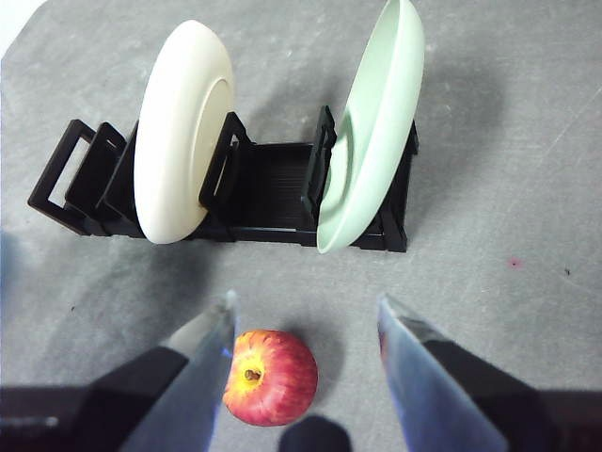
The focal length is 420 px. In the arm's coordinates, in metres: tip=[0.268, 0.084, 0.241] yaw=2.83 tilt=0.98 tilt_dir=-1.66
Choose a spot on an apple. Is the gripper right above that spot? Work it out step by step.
Apple: at (271, 378)
Going straight down, the gripper lands at: (397, 420)
Gap right in the picture ~ -0.079 m
Gap up in the picture ~ 0.022 m
Picture right, in the arm's axes = (cos(yaw), sin(yaw)) = (cos(2.83), sin(2.83)) = (-0.952, 0.307)
Picture up, in the arm's axes = (-sin(yaw), cos(yaw)) = (-0.307, -0.952)
Move = gap right * picture right + gap up * picture up = -0.079 * (-0.952, 0.307) + 0.022 * (-0.307, -0.952) = (0.068, -0.045) m
New position = tip + move = (0.268, 0.084) + (0.068, -0.045) = (0.336, 0.039) m
Distance to move = sqrt(0.068**2 + (-0.045)**2) = 0.082 m
Lined up (within 0.02 m)? 0.082 >= 0.02, so no
